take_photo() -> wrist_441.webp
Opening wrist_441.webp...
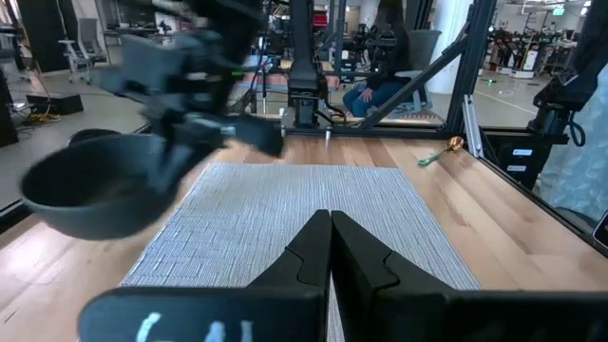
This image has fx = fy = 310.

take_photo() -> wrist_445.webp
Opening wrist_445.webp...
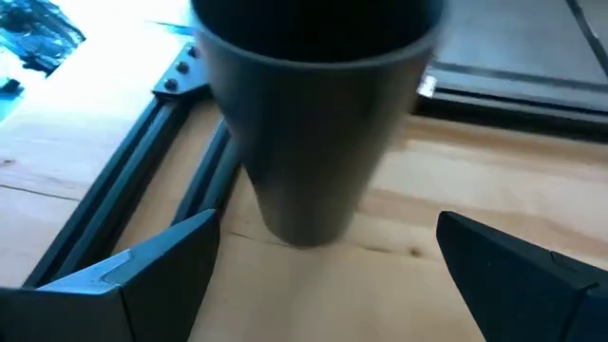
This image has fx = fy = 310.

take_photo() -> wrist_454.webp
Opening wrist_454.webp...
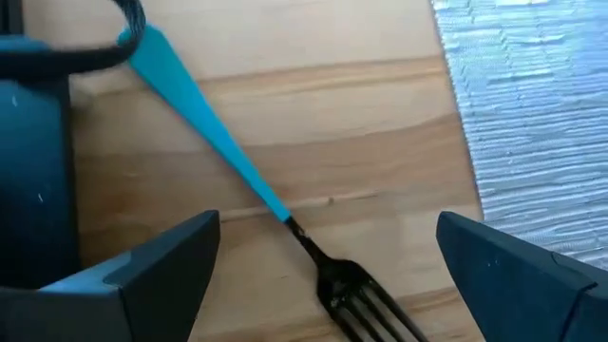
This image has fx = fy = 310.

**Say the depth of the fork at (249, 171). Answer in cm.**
12.5

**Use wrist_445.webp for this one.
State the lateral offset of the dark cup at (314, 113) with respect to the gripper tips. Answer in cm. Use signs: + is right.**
-0.8

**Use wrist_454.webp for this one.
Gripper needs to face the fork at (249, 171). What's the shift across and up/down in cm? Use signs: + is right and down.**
(-3.3, -1.4)

